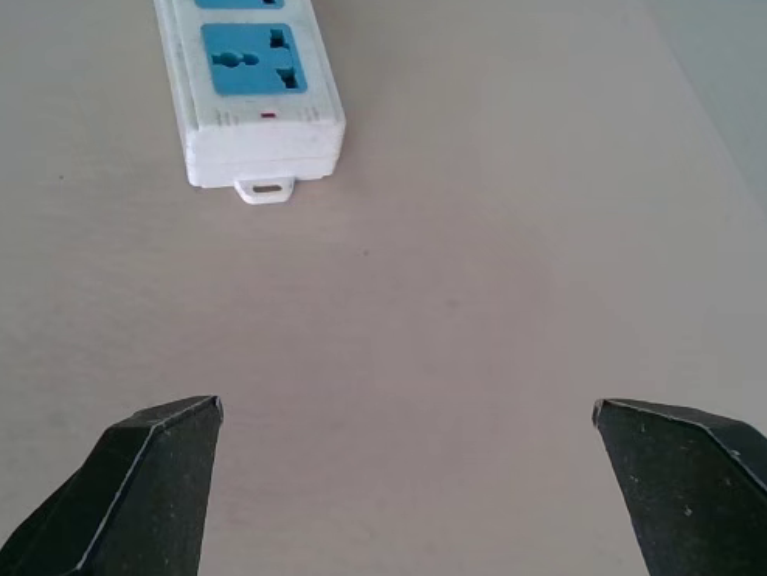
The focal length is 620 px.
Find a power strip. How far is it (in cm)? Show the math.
Position in the image: (261, 118)
Edges: (175, 100), (330, 71)
Apparent size = √((330 - 175)² + (100 - 71)²) = 158 px
True size ≈ 5.3 cm
Distance from the camera = focal length · true size / apparent size = 620 · 5.3 / 158 = 20.8 cm
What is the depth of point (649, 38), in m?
0.334
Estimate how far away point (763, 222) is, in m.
0.300
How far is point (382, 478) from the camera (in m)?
0.207
